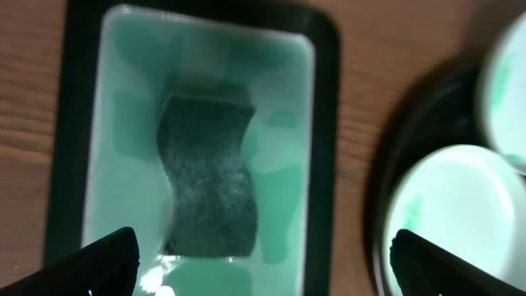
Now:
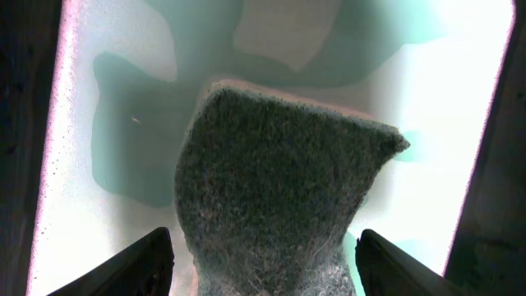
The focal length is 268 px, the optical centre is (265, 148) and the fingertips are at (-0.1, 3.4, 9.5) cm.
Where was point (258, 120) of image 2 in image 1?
[186, 108]
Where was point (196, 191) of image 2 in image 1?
[163, 144]
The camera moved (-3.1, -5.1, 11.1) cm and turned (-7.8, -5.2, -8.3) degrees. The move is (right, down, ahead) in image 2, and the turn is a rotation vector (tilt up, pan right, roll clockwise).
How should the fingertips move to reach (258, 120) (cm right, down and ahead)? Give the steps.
Same point in image 1: (186, 108)
Lens distortion: small
With the camera's turn undone = (186, 108) rotated by (7.8, 5.2, 8.3) degrees = (219, 62)
Shift in y = 62 − 120 = -58 px
Pixels from centre = 62 − 148 = -86 px
Depth = (focal length × move down − pixels from centre × move ahead) / shift = (268 × (-5.1) − (-86) × 11.1) / (-58) = (-1366.8 − (-954.6)) / (-58) = -412.2 / (-58) = 7.1 cm
Right of the camera = (x − centre x) × depth / focal length = (258 − 265) × 7.1 / 268 = -0.2 cm
Down from the camera = (y − centre y) × depth / focal length = (120 − 148) × 7.1 / 268 = -0.7 cm
From the fingertips = (right, down, depth) − fingertips = (-0.2, -0.7, 7.1) − (-0.1, 3.4, 9.5) = (-0.1, -4.1, -2.4) cm
Is that point where the fingertips would close? no
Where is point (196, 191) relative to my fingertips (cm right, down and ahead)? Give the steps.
Same point in image 1: (163, 144)
Lens distortion: small
With the camera's turn undone = (163, 144) rotated by (7.8, 5.2, 8.3) degrees = (193, 95)
Shift in y = 95 − 191 = -96 px
Pixels from centre = 95 − 148 = -53 px
Depth = (focal length × move down − pixels from centre × move ahead) / shift = (268 × (-5.1) − (-53) × 11.1) / (-96) = (-1366.8 − (-588.3)) / (-96) = -778.5 / (-96) = 8.1 cm
Right of the camera = (x − centre x) × depth / focal length = (196 − 265) × 8.1 / 268 = -2.1 cm
Down from the camera = (y − centre y) × depth / focal length = (191 − 148) × 8.1 / 268 = 1.3 cm
From the fingertips = (right, down, depth) − fingertips = (-2.1, 1.3, 8.1) − (-0.1, 3.4, 9.5) = (-2.0, -2.1, -1.4) cm
Is that point where the fingertips would close? no
